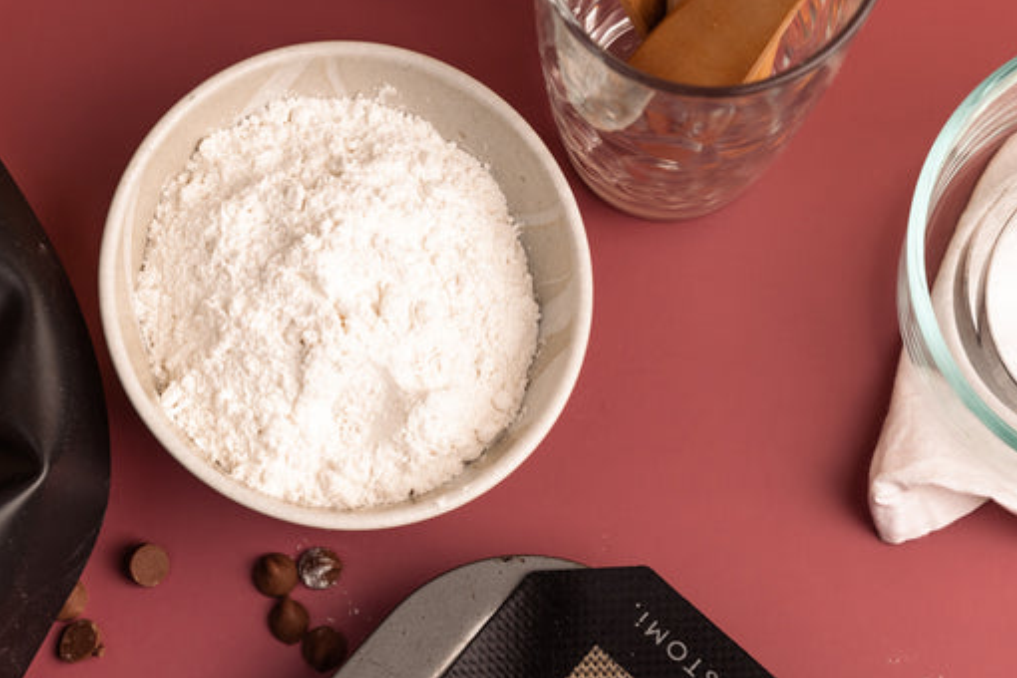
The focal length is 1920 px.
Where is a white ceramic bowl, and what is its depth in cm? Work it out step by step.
Location: (453, 124)
Edge pixels: (120, 180), (589, 308)
Apparent size = √((589 - 120)² + (308 - 180)²) = 486 px
Real size ≈ 11.9 cm
Distance = focal length · real size / apparent size = 1920 · 11.9 / 486 = 47.0 cm
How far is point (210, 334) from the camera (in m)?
0.459
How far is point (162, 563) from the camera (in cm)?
49.7
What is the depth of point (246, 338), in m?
0.451
